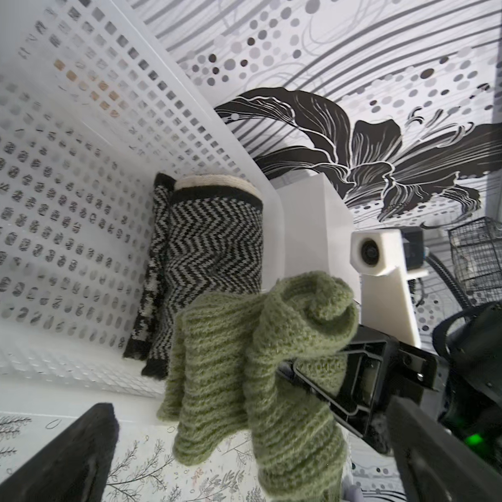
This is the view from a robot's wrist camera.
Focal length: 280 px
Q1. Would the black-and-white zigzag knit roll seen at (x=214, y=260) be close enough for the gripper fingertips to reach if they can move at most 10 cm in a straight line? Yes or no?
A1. No

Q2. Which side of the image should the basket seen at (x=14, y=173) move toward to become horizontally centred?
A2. Right

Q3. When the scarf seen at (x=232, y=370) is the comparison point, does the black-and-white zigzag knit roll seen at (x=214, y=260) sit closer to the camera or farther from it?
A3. Farther

